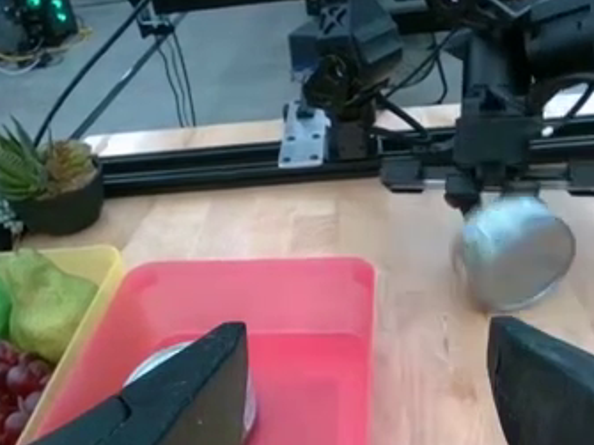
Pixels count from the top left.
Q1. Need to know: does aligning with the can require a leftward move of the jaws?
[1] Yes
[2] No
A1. [2] No

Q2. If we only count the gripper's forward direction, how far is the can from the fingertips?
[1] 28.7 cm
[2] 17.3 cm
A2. [1] 28.7 cm

